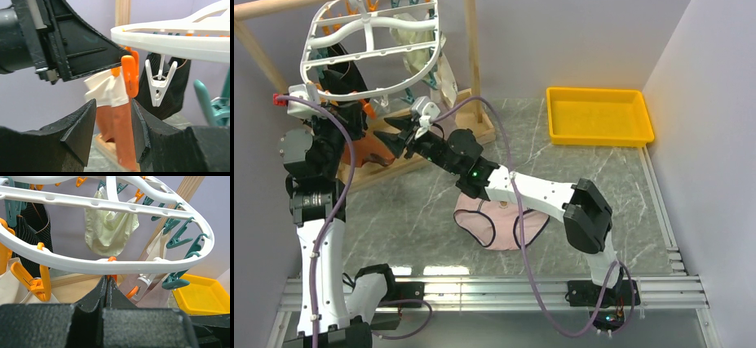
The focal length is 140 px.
Say the depth of the pale yellowish garment seen at x=111, y=229. Answer in millimeters. Leave out the unit. Answer: 513
